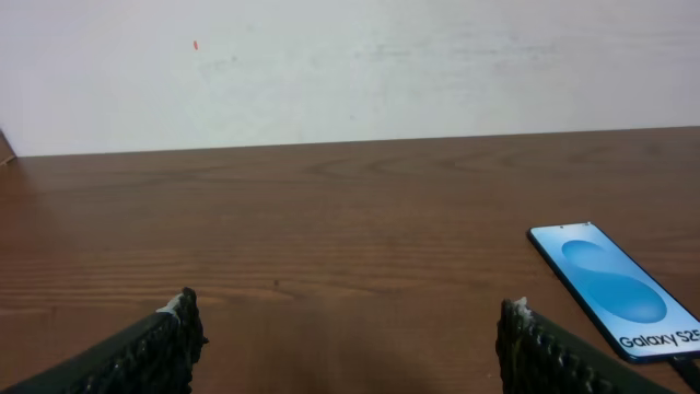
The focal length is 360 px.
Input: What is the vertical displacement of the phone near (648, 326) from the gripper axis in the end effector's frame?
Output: Shift 13.7 cm down to line up.
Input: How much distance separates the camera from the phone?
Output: It's roughly 27.2 cm from the lens.
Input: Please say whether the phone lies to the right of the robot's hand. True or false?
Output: True.
